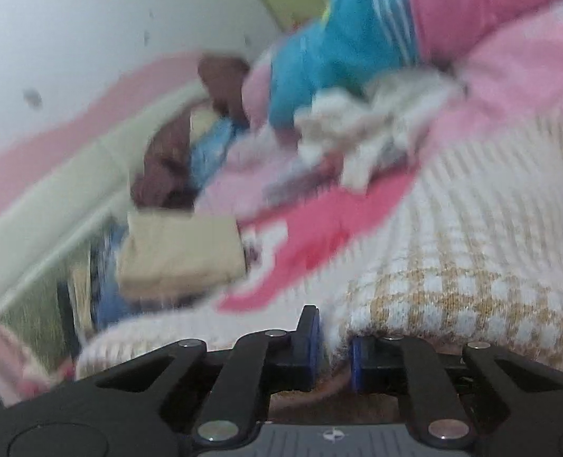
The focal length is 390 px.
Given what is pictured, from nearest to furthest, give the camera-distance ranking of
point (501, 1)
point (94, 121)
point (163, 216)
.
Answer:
1. point (501, 1)
2. point (163, 216)
3. point (94, 121)

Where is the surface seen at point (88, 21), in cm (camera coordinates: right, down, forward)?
(-82.4, -82.5, 129.9)

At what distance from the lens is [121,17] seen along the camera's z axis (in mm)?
1415

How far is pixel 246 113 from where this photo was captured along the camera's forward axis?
3.694 ft

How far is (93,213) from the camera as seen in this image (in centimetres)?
114.8

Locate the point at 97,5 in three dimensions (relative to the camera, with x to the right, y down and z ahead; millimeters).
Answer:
(-818, -926, 1334)

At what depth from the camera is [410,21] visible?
24.66 inches

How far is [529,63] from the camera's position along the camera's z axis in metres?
0.494

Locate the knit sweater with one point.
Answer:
(522, 240)

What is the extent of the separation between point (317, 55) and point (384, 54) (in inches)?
5.83

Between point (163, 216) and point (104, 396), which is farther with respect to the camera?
point (163, 216)

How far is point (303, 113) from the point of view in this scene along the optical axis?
2.535ft

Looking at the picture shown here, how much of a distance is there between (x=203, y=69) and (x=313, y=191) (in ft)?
2.284

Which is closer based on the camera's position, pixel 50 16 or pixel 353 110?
pixel 353 110

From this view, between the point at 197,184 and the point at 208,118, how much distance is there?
0.282 metres

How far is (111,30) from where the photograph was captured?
1.375 m

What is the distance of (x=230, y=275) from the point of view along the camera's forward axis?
27.07 inches

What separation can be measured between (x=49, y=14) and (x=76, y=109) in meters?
0.453

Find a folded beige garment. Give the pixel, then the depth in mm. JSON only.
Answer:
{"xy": [179, 256], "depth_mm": 700}
